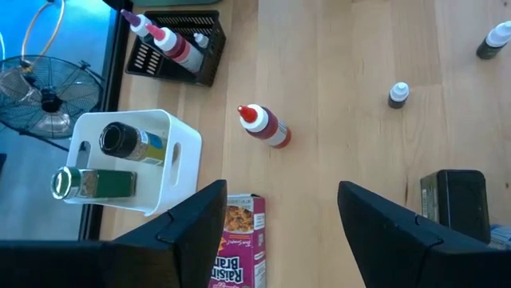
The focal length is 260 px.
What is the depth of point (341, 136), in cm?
32.6
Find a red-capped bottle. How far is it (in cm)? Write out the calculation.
Position in the image: (261, 123)
Edges: (253, 136), (273, 114)
Apparent size = √((273 − 253)² + (136 − 114)²) = 30 px
Real size ≈ 3.2 cm
Distance = focal length × real size / apparent size = 260 × 3.2 / 30 = 27.7 cm
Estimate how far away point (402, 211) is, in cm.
7.6
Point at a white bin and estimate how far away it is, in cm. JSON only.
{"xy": [168, 182], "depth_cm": 33.3}
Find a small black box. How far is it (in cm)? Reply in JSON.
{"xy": [453, 188], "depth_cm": 20.5}
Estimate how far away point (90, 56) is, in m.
1.983
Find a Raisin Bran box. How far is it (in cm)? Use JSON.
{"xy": [238, 272], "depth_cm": 30.2}
